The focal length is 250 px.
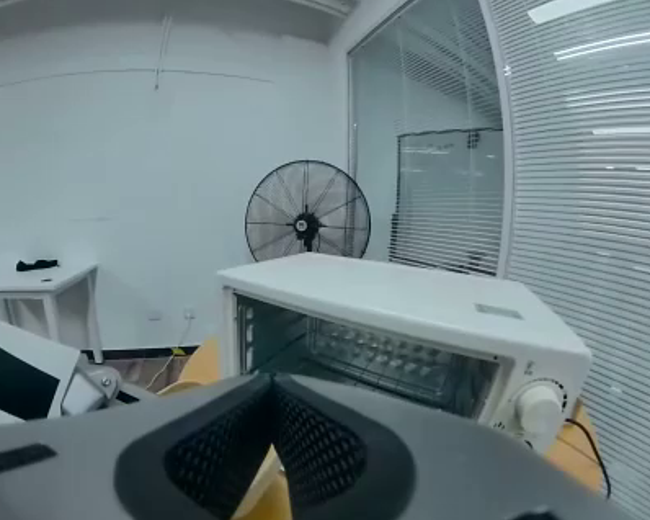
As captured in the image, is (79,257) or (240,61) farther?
(240,61)

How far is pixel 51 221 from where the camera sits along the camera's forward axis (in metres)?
1.01

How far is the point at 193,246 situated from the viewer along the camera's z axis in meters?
1.50

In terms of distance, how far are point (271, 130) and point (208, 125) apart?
44.9 centimetres

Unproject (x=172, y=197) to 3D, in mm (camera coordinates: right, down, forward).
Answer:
(-984, -418, 1382)

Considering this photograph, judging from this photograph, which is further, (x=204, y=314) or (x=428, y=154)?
(x=204, y=314)

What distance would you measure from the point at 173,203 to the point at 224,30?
4.491 ft

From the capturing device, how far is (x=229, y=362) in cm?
33.7

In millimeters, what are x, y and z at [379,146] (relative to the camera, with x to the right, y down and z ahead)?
(346, -680, 1430)

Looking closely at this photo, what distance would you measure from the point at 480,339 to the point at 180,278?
1.71 meters

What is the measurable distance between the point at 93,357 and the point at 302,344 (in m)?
1.79

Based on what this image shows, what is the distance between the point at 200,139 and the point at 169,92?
0.41m

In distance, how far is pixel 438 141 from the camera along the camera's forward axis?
42.23 inches

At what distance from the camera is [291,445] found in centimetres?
8.7

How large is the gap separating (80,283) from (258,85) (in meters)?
1.86

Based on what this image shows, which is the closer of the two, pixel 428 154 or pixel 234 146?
pixel 428 154

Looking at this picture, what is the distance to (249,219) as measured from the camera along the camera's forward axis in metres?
1.36

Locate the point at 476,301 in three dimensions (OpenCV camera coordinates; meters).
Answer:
(0.172, 0.046, 0.266)

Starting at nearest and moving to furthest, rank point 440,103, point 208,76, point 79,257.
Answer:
point 440,103
point 79,257
point 208,76

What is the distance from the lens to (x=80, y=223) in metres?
1.11

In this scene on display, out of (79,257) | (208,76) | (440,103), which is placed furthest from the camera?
(208,76)

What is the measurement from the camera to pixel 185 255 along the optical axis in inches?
58.32

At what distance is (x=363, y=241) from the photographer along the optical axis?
165.3cm
